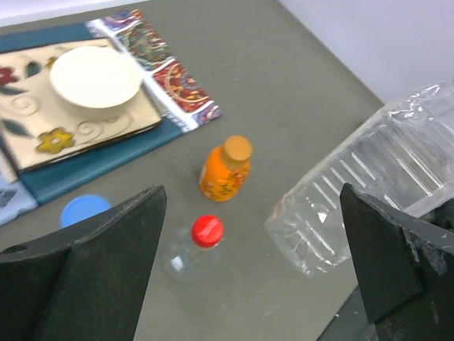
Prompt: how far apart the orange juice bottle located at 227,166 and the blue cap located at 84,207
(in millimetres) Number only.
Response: 220

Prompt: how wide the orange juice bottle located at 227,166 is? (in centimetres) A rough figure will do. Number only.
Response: 6

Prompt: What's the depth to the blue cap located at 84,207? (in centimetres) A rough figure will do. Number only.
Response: 21

